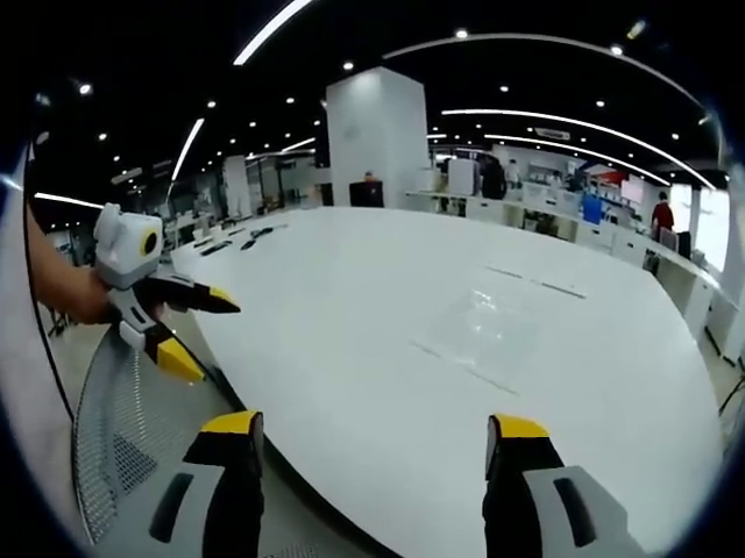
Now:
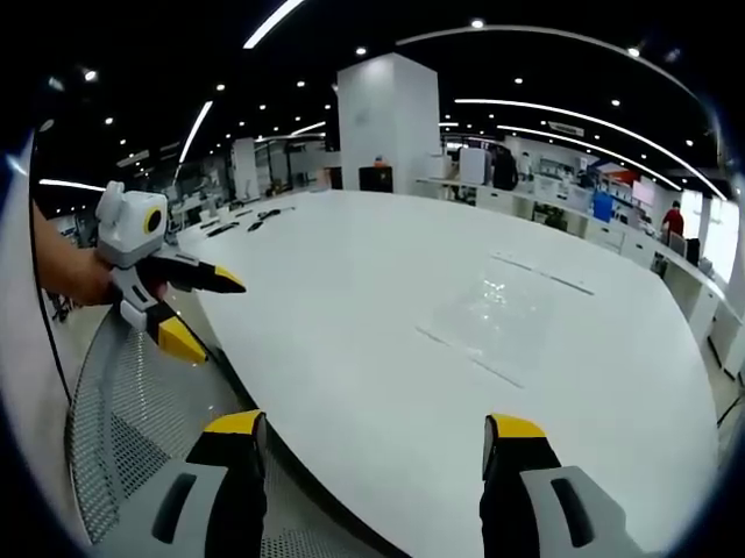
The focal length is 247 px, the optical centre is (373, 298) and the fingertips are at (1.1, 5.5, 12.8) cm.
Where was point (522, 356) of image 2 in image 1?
[515, 363]
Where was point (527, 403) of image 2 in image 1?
[524, 407]
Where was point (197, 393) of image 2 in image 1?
[195, 411]
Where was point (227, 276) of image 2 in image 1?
[222, 296]
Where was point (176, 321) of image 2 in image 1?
[174, 342]
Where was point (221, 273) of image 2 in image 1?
[216, 294]
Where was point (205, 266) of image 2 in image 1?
[200, 287]
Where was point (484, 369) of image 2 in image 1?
[478, 378]
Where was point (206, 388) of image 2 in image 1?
[204, 407]
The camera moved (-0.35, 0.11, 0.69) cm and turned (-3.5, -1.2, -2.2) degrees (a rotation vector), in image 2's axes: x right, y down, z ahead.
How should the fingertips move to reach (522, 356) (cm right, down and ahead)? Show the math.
In image 1: (515, 363)
Lens distortion: too large to triangulate
Estimated depth ≈ 27.6 cm
Right of the camera ≈ 19.6 cm
Down from the camera ≈ 7.6 cm
From the fingertips = (right, down, depth) - fingertips = (19.6, 7.6, 27.6) - (1.1, 5.5, 12.8) = (18.5, 2.1, 14.8) cm
Would the fingertips close on that exact spot? no
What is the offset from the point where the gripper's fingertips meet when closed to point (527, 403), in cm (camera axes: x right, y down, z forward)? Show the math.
In image 1: (524, 407)
Lens distortion: too large to triangulate
Estimated depth ≈ 21.4 cm
Right of the camera ≈ 16.9 cm
Down from the camera ≈ 11.6 cm
From the fingertips = (right, down, depth) - fingertips = (16.9, 11.6, 21.4) - (1.1, 5.5, 12.8) = (15.8, 6.1, 8.6) cm
Would the fingertips close on that exact spot? no
